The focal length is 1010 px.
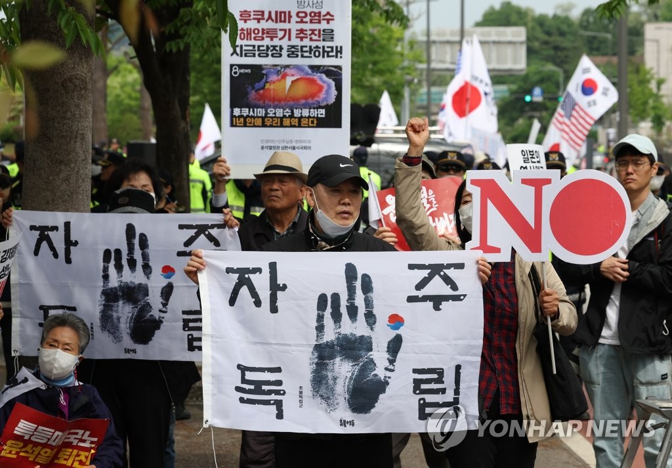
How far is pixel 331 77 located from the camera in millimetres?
7113

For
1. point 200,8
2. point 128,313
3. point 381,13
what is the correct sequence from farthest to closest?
point 381,13 → point 200,8 → point 128,313

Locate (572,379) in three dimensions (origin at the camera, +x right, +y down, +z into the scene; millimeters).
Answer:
(1124, 689, 4781)

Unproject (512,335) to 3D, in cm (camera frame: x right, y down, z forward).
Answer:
(84, 48, 482)

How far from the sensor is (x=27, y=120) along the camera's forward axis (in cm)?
518

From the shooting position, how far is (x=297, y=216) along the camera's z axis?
6.06 m

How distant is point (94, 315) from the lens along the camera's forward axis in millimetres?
5641

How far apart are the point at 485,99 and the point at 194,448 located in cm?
1546

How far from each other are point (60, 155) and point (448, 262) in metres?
2.54

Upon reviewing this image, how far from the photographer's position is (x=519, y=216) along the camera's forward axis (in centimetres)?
480

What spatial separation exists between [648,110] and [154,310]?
70.7m

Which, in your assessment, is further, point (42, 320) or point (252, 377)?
point (42, 320)

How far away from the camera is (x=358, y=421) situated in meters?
4.43

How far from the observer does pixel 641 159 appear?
561cm

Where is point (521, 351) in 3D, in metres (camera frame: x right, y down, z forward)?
(0.88, 0.56, 4.77)

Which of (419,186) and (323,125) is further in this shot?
(323,125)

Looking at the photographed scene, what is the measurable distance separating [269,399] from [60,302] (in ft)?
5.82

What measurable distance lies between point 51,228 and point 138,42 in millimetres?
4296

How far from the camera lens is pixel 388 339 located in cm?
458

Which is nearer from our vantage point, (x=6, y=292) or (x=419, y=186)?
(x=419, y=186)

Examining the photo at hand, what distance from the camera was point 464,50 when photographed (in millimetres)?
21000

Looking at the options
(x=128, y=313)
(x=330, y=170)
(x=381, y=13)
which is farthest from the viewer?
(x=381, y=13)

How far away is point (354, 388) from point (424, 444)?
1.50 m
